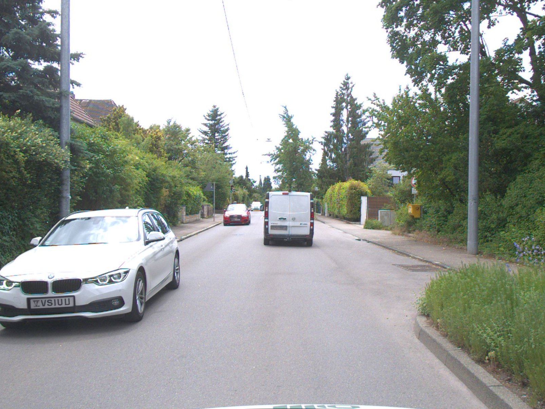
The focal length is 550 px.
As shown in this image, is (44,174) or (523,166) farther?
(523,166)

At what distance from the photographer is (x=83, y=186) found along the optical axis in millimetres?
16627

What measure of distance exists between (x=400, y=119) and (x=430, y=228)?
438 cm

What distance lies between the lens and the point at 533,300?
4834 mm

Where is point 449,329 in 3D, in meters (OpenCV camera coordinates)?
(1.88, 1.25, 5.78)

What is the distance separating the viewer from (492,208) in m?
17.1

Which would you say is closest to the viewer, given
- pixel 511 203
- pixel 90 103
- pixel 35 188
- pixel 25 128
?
pixel 25 128

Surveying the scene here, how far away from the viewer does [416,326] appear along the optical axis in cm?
676

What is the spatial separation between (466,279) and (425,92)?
702 inches

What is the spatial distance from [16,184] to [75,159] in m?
4.29

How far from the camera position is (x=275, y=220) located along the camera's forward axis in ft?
63.9

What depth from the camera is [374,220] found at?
35373 millimetres

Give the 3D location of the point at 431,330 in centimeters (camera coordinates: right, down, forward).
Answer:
(176, 132, 605)

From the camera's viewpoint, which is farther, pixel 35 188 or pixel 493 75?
pixel 493 75

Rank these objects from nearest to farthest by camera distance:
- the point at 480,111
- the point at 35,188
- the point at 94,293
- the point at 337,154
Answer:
1. the point at 94,293
2. the point at 35,188
3. the point at 480,111
4. the point at 337,154

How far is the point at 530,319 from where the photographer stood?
440 cm

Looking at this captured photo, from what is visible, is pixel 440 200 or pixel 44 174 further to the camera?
pixel 440 200

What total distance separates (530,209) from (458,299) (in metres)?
10.3

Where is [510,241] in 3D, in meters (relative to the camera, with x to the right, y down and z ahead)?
(6.35, 0.95, 14.50)

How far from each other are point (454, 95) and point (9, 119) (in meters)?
14.3

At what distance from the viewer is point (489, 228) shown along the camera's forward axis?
16659 mm

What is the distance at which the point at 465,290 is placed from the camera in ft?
20.2

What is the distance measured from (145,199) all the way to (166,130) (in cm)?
2892
